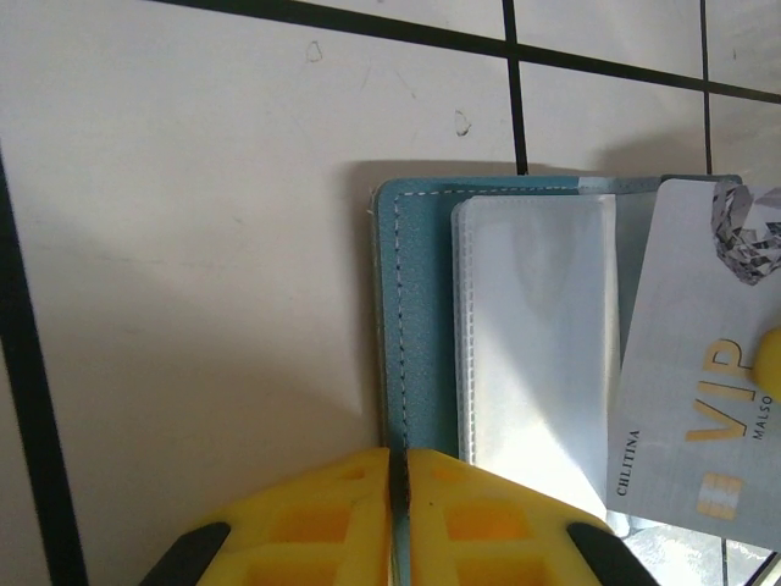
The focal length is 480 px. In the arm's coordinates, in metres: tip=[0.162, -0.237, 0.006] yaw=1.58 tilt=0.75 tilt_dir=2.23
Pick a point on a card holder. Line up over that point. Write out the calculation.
Card holder: pixel (421, 366)
Spot straight below the gripper: (389, 468)
Error right in the picture ≈ 0.004 m
Error up in the picture ≈ 0.021 m
Picture right, in the arm's axes = (cos(yaw), sin(yaw)) = (cos(1.58), sin(1.58)) = (-0.009, 1.000)
Picture up, in the arm's axes = (-sin(yaw), cos(yaw)) = (-1.000, -0.009)
Move = error right × picture right + error up × picture up = 0.004 × (-0.009, 1.000) + 0.021 × (-1.000, -0.009) = (-0.021, 0.004) m
Goal = tip + move = (0.162, -0.237) + (-0.021, 0.004) = (0.141, -0.233) m
Distance to move = √((-0.021)² + 0.004²) = 0.021 m
Lined up before moving (within 0.02 m)? 0.021 ≥ 0.02, so no
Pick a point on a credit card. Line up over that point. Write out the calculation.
Credit card: pixel (694, 391)
Spot straight below the gripper: (389, 468)
Error right in the picture ≈ 0.075 m
Error up in the picture ≈ 0.010 m
Picture right, in the arm's axes = (cos(yaw), sin(yaw)) = (cos(1.58), sin(1.58)) = (-0.009, 1.000)
Picture up, in the arm's axes = (-sin(yaw), cos(yaw)) = (-1.000, -0.009)
Move = error right × picture right + error up × picture up = 0.075 × (-0.009, 1.000) + 0.010 × (-1.000, -0.009) = (-0.011, 0.075) m
Goal = tip + move = (0.162, -0.237) + (-0.011, 0.075) = (0.151, -0.162) m
Distance to move = √((-0.011)² + 0.075²) = 0.076 m
Lined up before moving (within 0.02 m)? 0.076 ≥ 0.02, so no
